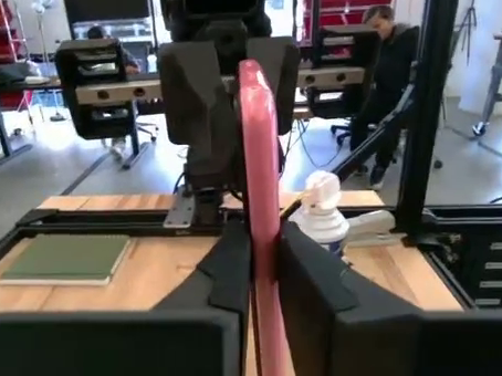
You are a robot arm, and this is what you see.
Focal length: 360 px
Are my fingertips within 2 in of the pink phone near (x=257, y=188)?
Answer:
yep
